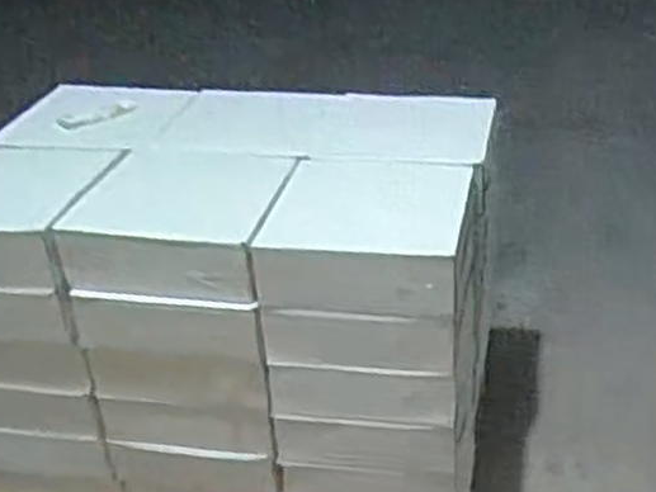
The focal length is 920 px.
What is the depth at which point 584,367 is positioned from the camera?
2.301 metres

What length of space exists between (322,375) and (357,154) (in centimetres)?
45.9

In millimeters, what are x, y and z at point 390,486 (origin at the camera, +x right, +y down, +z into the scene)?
(112, 438, 1639)

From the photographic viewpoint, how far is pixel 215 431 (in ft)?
5.310

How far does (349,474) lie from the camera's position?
1649 millimetres

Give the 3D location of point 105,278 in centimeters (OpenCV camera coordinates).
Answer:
(-35.9, 5.4, 153.0)

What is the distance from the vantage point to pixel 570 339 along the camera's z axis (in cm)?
241.5

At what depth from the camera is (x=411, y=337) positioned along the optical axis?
4.773ft

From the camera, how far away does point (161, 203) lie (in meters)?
1.672

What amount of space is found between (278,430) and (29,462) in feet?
2.069

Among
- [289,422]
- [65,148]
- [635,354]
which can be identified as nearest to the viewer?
[289,422]

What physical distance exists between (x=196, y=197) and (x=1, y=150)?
1.238 feet

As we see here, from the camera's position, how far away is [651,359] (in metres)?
2.263

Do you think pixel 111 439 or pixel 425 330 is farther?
pixel 111 439

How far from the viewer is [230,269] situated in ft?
4.851

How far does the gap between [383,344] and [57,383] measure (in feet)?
2.602

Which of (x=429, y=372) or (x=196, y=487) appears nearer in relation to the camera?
(x=429, y=372)

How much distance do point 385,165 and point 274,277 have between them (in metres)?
0.360

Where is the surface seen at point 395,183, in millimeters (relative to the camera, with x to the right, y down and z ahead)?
(120, -111, 1635)

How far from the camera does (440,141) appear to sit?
1777 millimetres

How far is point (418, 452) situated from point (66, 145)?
35.77 inches

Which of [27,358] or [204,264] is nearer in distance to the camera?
[204,264]

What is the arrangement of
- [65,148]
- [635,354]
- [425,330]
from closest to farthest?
[425,330] → [65,148] → [635,354]
